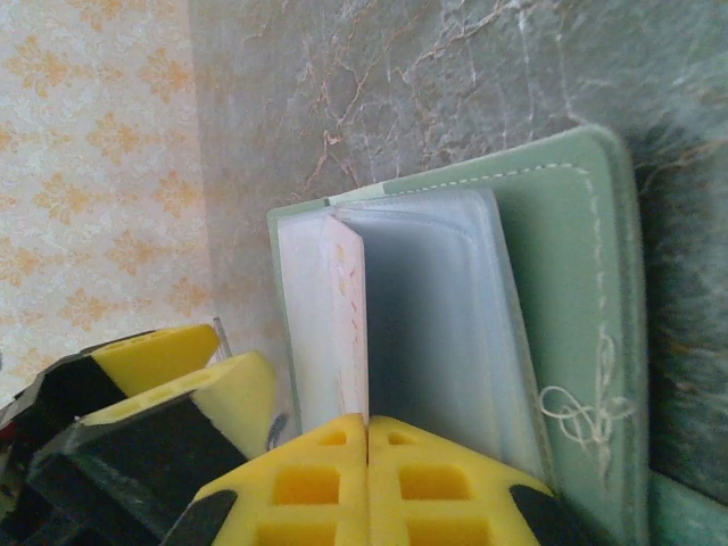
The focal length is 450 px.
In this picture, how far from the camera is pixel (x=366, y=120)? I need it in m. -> Estimated at 0.116 m.
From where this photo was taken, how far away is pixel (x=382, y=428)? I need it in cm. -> About 8.4 cm from the camera.
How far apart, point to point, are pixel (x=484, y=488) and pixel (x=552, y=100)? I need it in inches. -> Estimated: 2.2 in.
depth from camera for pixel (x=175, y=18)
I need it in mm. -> Around 507 mm.
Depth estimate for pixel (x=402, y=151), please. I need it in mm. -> Roughly 101 mm from the viewpoint.
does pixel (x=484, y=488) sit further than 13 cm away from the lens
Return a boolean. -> false
